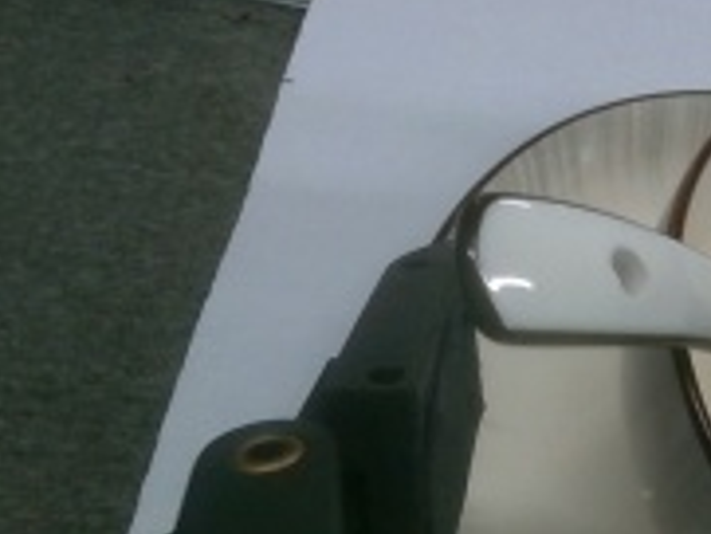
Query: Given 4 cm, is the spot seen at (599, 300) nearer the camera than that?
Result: No.
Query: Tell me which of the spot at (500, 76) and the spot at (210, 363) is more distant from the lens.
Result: The spot at (500, 76).
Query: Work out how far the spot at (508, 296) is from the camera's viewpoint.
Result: 9.2 cm.
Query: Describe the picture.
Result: A dark gripper reaches the glossy white end of an object over a pale, dark-rimmed round dish, with a white sheet and a dark grey-green textured surface to the left.
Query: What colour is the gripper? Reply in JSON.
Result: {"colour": "black"}
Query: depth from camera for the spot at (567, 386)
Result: 18.0 cm.
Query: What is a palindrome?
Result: A palindrome is a word or phrase that reads the same forwards and backwards.
